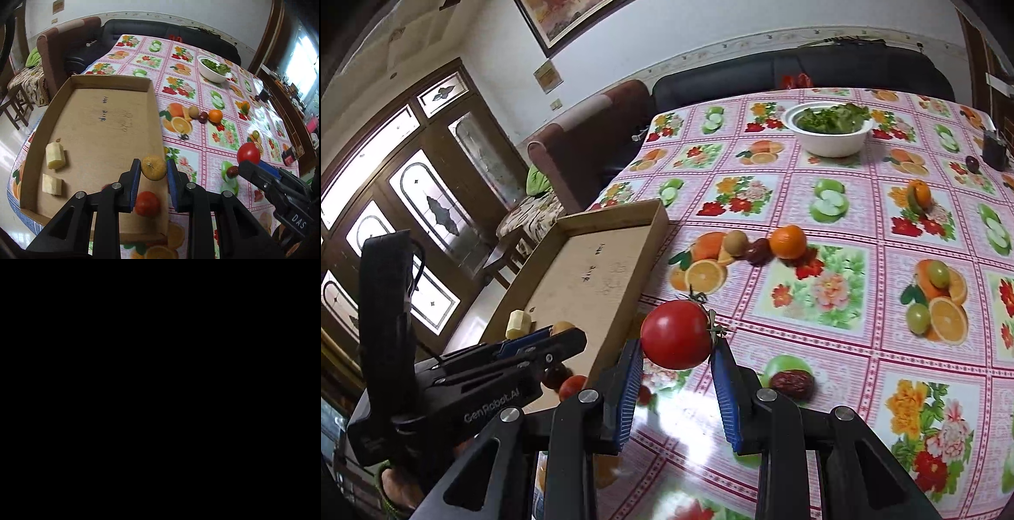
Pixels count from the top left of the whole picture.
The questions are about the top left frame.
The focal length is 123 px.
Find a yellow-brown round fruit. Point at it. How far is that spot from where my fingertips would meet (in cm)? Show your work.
Where the fingertips would meet: pixel (153, 162), depth ≈ 13.1 cm
Yellow-brown round fruit: pixel (154, 168), depth ≈ 11.1 cm
Ahead = object depth − fingertip depth = 11.1 − 13.1 = -2.0 cm
Right of the fingertips ≈ 0.1 cm
Down from the fingertips ≈ 0.0 cm
Total distance = √(ahead² + right² + down²) = √((-2.0)² + 0.1² + 0.0²) = 2.0 cm
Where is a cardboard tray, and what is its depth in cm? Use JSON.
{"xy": [50, 111], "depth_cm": 17.1}
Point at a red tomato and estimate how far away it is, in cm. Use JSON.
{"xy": [148, 203], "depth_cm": 12.5}
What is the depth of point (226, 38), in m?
1.075
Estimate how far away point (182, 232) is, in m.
0.128
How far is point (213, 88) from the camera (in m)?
0.362
